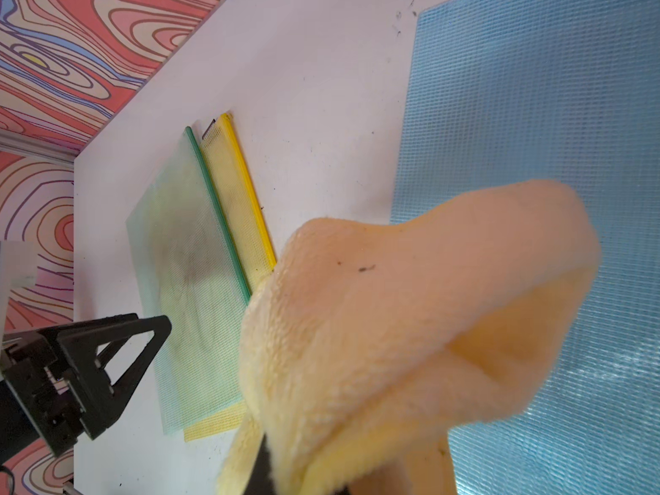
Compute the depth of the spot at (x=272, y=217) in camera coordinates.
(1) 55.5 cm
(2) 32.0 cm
2
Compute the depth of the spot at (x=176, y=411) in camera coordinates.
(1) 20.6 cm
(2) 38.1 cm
2
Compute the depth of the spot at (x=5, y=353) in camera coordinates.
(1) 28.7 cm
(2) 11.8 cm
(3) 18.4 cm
3
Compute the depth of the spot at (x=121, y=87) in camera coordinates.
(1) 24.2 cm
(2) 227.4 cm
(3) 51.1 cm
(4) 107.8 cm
3
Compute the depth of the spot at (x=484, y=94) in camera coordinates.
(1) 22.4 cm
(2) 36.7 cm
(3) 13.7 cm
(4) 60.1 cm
1
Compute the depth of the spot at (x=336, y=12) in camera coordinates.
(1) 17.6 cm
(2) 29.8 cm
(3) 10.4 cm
2
